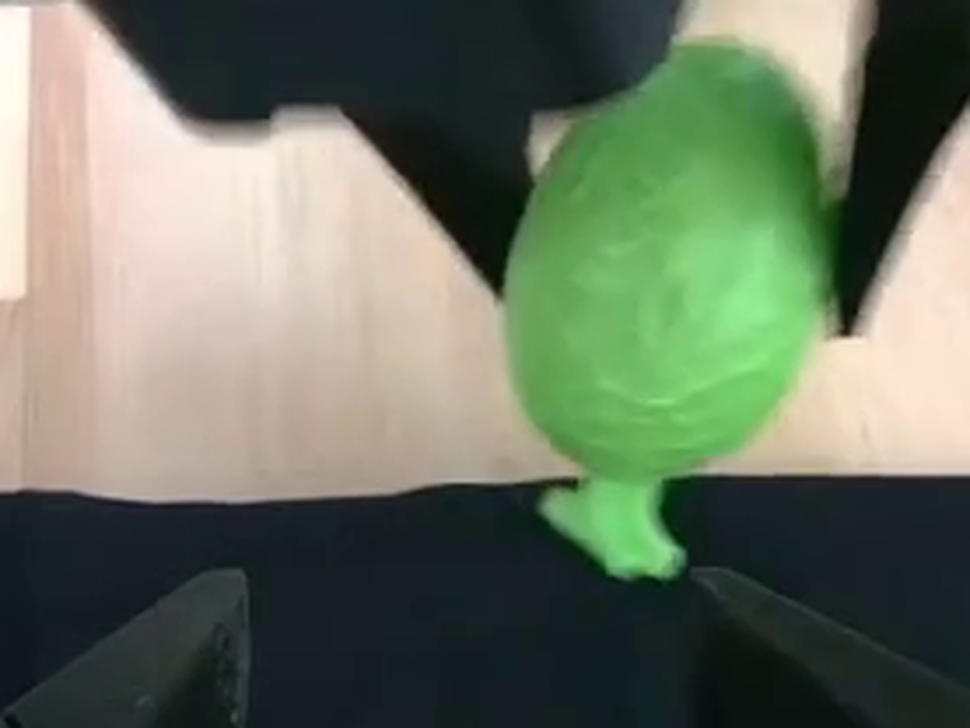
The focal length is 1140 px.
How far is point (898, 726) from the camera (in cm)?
7.3
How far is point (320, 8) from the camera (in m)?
0.084
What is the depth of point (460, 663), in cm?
21.2
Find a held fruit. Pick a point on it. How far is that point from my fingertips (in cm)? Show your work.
Where the fingertips would meet: at (487, 616), depth ≈ 10.9 cm
Held fruit: at (670, 281), depth ≈ 15.8 cm
Forward = object depth − fingertip depth = 15.8 − 10.9 = 4.9 cm
Right of the fingertips ≈ 3.0 cm
Down from the fingertips ≈ -3.8 cm
Total distance = √(forward² + right² + down²) = √(4.9² + 3.0² + (-3.8)²) = 6.9 cm
